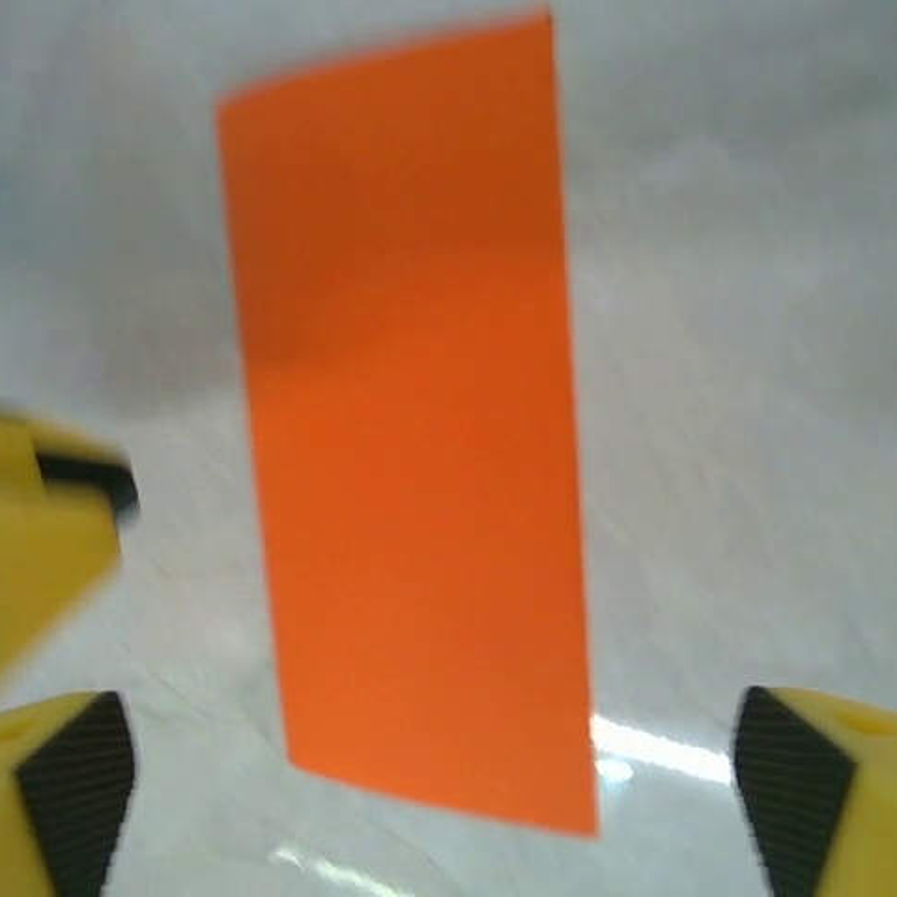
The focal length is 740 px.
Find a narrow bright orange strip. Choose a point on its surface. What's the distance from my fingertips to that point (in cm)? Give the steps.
Where the fingertips would meet: at (432, 728), depth ≈ 9.3 cm
Narrow bright orange strip: at (412, 430), depth ≈ 18.6 cm
Ahead = object depth - fingertip depth = 18.6 - 9.3 = 9.3 cm
Right of the fingertips ≈ -0.4 cm
Down from the fingertips ≈ -4.0 cm
Total distance = sqrt(ahead^2 + right^2 + down^2) = sqrt(9.3^2 + (-0.4)^2 + (-4.0)^2) = 10.1 cm
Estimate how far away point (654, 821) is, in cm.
16.8
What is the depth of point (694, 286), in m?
0.147
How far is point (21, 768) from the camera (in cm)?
7.1
